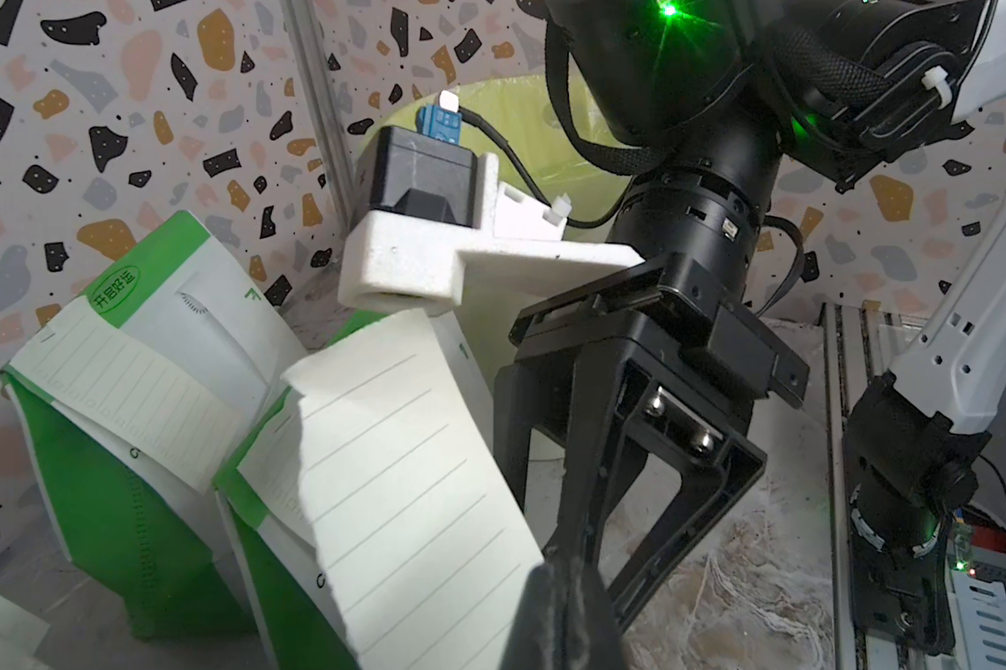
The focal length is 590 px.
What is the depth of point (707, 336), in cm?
17.3
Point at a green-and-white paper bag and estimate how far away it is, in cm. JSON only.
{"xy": [206, 338], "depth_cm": 48.1}
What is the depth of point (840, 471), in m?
0.58
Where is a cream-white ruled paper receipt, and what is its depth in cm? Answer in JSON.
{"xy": [82, 360], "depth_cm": 38.3}
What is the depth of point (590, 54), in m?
0.21
